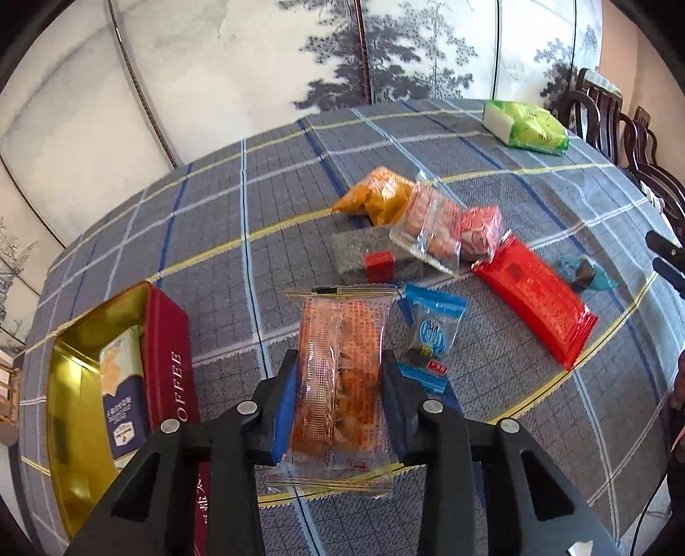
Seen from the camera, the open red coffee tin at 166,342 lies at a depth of 15.3 cm.
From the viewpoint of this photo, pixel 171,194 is 33.5 cm away.
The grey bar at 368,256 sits 17.7 cm from the camera.
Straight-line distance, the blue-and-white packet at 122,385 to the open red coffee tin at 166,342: 7.1 cm.
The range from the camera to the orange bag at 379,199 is 20.6 cm.
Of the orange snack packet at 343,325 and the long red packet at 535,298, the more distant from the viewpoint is the long red packet.
